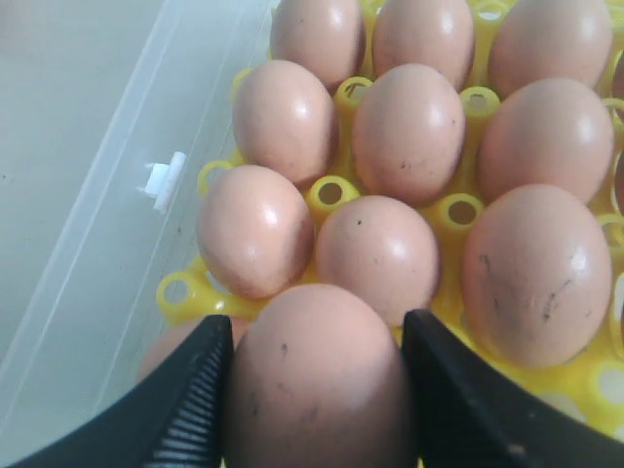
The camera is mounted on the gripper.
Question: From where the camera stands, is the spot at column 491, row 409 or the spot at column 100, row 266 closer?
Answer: the spot at column 491, row 409

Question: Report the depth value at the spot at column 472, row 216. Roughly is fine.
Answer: 17 cm

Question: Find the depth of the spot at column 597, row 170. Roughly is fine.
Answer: 15 cm

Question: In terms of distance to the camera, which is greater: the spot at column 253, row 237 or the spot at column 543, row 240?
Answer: the spot at column 253, row 237

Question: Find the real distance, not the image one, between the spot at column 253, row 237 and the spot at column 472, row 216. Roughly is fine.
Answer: 8 cm

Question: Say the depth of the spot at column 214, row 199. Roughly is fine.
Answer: 16 cm

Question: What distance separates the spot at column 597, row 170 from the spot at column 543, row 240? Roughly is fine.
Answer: 4 cm

